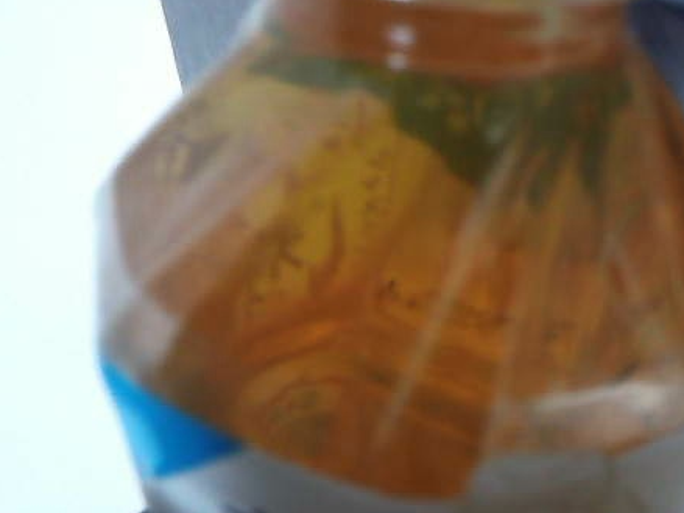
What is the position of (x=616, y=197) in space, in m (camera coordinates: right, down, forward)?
(0.094, -0.020, 0.240)

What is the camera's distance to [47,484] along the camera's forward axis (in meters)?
0.793

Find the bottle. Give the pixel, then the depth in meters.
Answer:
(429, 345), 0.223 meters

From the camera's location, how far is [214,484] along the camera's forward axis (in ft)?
0.331

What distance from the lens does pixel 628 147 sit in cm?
23.8

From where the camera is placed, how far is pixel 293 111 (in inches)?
11.84

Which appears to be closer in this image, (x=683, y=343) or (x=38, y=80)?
(x=683, y=343)

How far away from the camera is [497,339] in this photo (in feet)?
0.748

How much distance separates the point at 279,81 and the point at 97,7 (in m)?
0.311

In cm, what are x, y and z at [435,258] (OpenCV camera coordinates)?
(3.2, 0.1, 24.4)

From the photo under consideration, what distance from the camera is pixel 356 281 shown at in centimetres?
25.0

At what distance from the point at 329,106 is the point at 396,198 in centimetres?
5.6

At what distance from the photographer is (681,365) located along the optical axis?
241 mm

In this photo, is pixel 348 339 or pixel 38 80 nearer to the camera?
pixel 348 339

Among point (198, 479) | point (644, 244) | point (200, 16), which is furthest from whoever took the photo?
point (200, 16)

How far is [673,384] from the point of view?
245mm

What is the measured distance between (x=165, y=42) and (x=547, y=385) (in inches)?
18.96

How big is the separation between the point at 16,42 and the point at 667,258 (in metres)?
0.484
